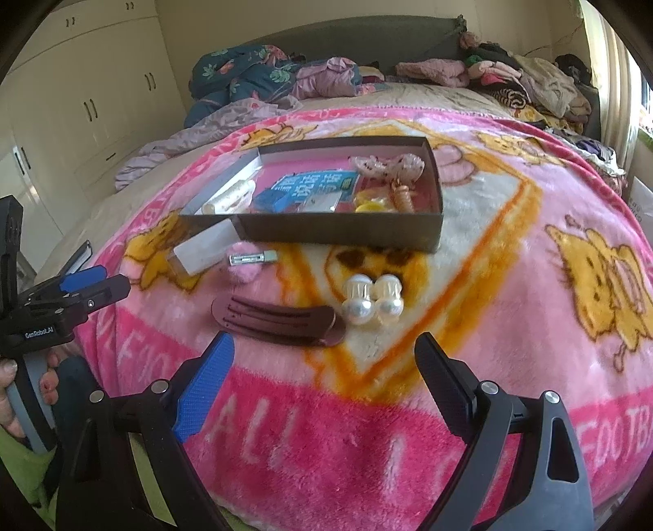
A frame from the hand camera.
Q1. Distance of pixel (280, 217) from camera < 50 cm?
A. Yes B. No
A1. A

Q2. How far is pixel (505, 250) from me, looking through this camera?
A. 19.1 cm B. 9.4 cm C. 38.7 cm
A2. A

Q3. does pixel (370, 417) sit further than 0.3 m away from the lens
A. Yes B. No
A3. B

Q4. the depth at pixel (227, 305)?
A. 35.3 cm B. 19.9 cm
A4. B

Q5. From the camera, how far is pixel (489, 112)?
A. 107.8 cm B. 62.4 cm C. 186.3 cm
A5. B

